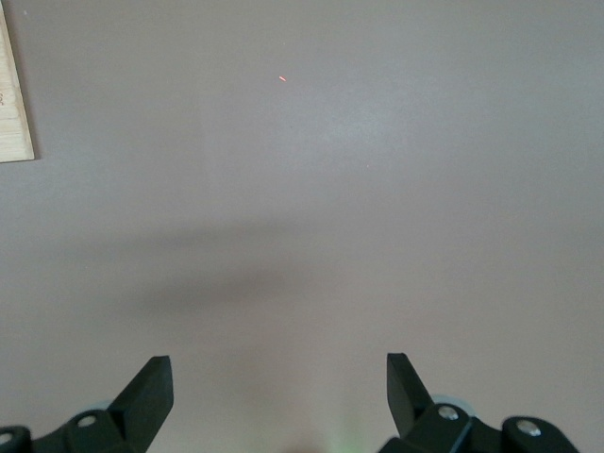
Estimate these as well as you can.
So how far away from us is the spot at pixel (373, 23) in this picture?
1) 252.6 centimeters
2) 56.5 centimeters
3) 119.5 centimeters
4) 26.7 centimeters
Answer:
2
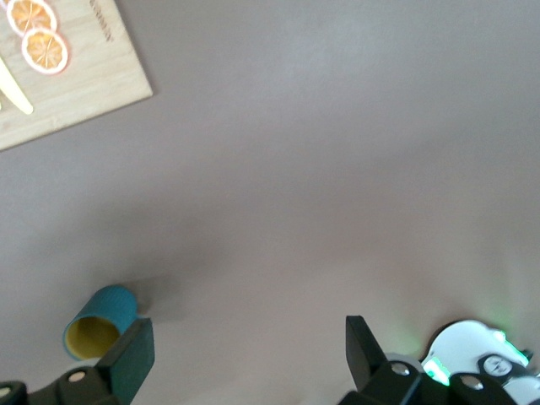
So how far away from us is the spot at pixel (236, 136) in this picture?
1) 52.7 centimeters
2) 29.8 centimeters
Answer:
1
